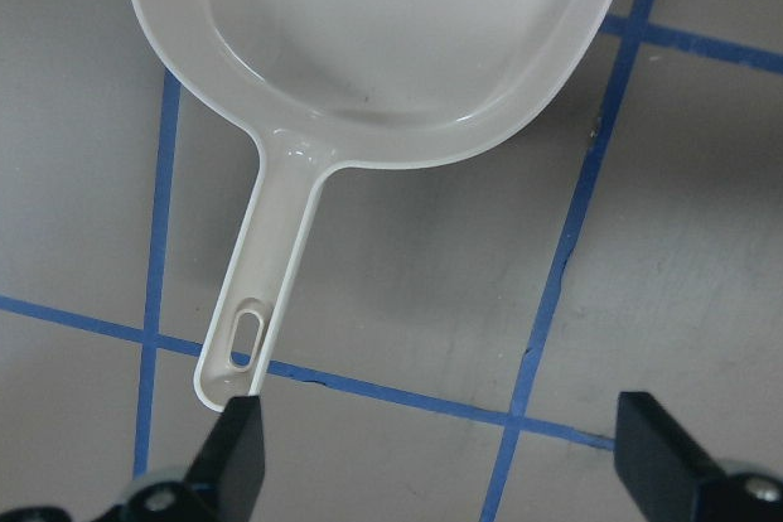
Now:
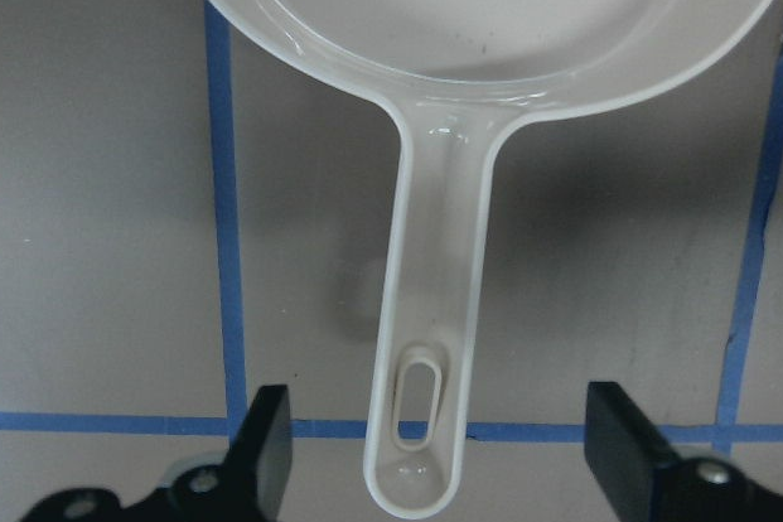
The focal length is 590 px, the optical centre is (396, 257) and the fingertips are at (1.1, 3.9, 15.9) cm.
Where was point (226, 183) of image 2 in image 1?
[166, 156]
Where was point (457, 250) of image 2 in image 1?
[285, 243]
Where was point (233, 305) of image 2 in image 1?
[159, 248]
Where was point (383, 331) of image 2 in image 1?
[225, 285]
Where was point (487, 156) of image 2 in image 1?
[314, 184]
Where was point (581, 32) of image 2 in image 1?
[439, 101]
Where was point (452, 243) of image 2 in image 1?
[282, 238]
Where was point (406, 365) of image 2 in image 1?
[241, 312]
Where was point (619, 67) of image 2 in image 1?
[458, 133]
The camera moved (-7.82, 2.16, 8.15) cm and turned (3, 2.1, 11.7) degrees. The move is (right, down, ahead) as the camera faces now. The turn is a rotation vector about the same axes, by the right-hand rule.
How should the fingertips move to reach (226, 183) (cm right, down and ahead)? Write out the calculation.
Match in image 1: (166, 156)
Lens distortion: small
With the camera's turn undone = (166, 156) rotated by (-3, -2.1, -11.7) degrees = (129, 237)
Shift in x = 129 - 226 = -97 px
Pixels from centre = 129 - 396 = -267 px
Depth = (focal length · move right - pixels from centre · move ahead) / shift = (590 · (-7.82) - (-267) · 8.15) / (-97) = (-4613.8 - (-2176.05)) / (-97) = -2437.75 / (-97) = 25.1 cm
Right of the camera = (x - centre x) · depth / focal length = (226 - 396) · 25.1 / 590 = -7.2 cm
Down from the camera = (y - centre y) · depth / focal length = (183 - 257) · 25.1 / 590 = -3.1 cm
From the fingertips = (right, down, depth) - fingertips = (-7.2, -3.1, 25.1) - (1.1, 3.9, 15.9) = (-8.3, -7.0, 9.2) cm
Is that point where the fingertips would close? no
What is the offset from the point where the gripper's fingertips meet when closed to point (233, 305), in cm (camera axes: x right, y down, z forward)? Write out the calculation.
Match in image 1: (159, 248)
Lens distortion: small
With the camera's turn undone = (159, 248) rotated by (-3, -2.1, -11.7) degrees = (139, 330)
Shift in x = 139 - 233 = -94 px
Pixels from centre = 139 - 396 = -257 px
Depth = (focal length · move right - pixels from centre · move ahead) / shift = (590 · (-7.82) - (-257) · 8.15) / (-94) = (-4613.8 - (-2094.55)) / (-94) = -2519.25 / (-94) = 26.8 cm
Right of the camera = (x - centre x) · depth / focal length = (233 - 396) · 26.8 / 590 = -7.4 cm
Down from the camera = (y - centre y) · depth / focal length = (305 - 257) · 26.8 / 590 = 2.2 cm
From the fingertips = (right, down, depth) - fingertips = (-7.4, 2.2, 26.8) - (1.1, 3.9, 15.9) = (-8.5, -1.7, 10.9) cm
Is that point where the fingertips would close? no
